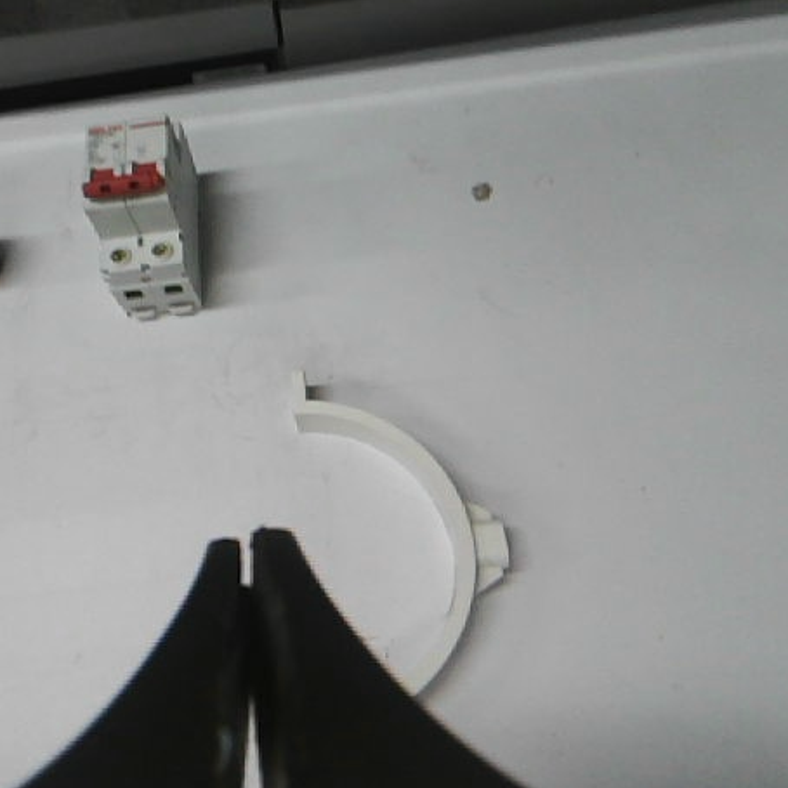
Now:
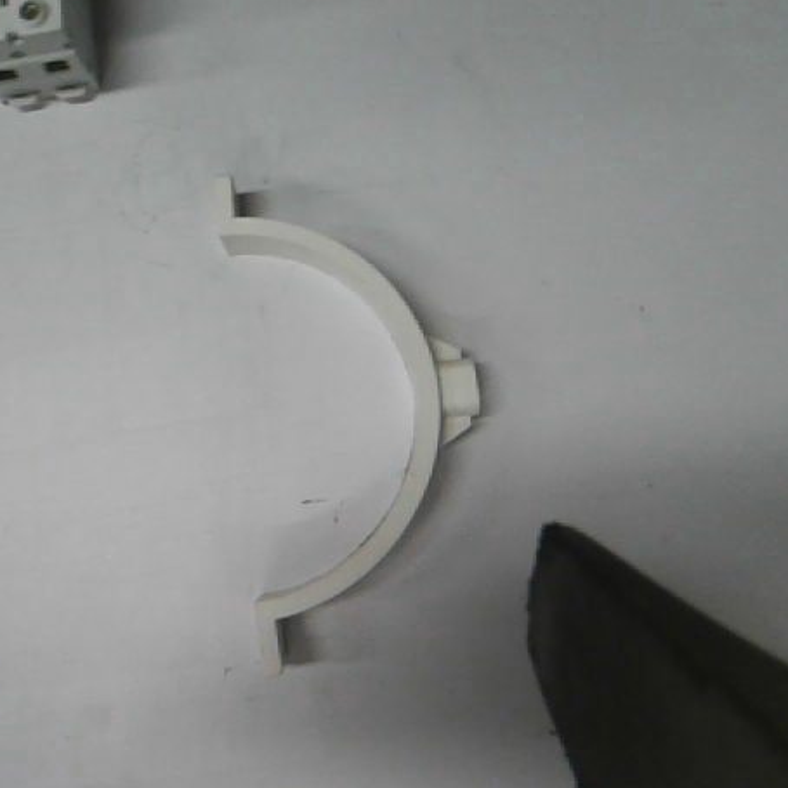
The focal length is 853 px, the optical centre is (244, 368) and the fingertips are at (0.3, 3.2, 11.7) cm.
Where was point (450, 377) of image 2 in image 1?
[483, 534]
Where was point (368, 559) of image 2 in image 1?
[413, 687]
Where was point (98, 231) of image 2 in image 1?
[194, 411]
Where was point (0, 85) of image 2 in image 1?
[128, 302]
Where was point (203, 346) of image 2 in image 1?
[277, 504]
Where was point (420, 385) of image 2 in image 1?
[458, 542]
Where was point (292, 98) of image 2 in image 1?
[353, 316]
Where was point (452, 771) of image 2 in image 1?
out of view
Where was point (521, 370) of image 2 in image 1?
[544, 534]
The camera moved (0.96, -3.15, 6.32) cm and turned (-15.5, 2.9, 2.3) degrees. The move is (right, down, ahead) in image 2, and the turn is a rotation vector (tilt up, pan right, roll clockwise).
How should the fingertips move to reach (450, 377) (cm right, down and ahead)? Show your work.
Same point in image 1: (483, 534)
Lens distortion: small
With the camera's turn undone = (483, 534) rotated by (15.5, -2.9, -2.3) degrees = (436, 292)
Disparity in y = 292 - 377 = -85 px
Pixels from centre = 292 - 368 = -76 px
Depth = (focal length * move down - pixels from centre * move ahead) / disparity = (853 * (-3.15) - (-76) * 6.32) / (-85) = (-2686.95 - (-480.32)) / (-85) = -2206.63 / (-85) = 26.0 cm
Right of the camera = (x - centre x) * depth / focal length = (450 - 244) * 26.0 / 853 = 6.3 cm
Down from the camera = (y - centre y) * depth / focal length = (377 - 368) * 26.0 / 853 = 0.3 cm
Offset = (right, down, depth) - fingertips = (6.3, 0.3, 26.0) - (0.3, 3.2, 11.7) = (6.0, -2.9, 14.3) cm
Between the fingers? no
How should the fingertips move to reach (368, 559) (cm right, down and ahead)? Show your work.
Same point in image 1: (413, 687)
Lens distortion: small
With the camera's turn undone = (413, 687) rotated by (15.5, -2.9, -2.3) degrees = (367, 436)
Disparity in y = 436 - 559 = -123 px
Pixels from centre = 436 - 368 = 68 px
Depth = (focal length * move down - pixels from centre * move ahead) / disparity = (853 * (-3.15) - 68 * 6.32) / (-123) = (-2686.95 - 429.76) / (-123) = -3116.71 / (-123) = 25.3 cm
Right of the camera = (x - centre x) * depth / focal length = (368 - 244) * 25.3 / 853 = 3.7 cm
Down from the camera = (y - centre y) * depth / focal length = (559 - 368) * 25.3 / 853 = 5.7 cm
Offset = (right, down, depth) - fingertips = (3.7, 5.7, 25.3) - (0.3, 3.2, 11.7) = (3.4, 2.5, 13.6) cm
Between the fingers? no
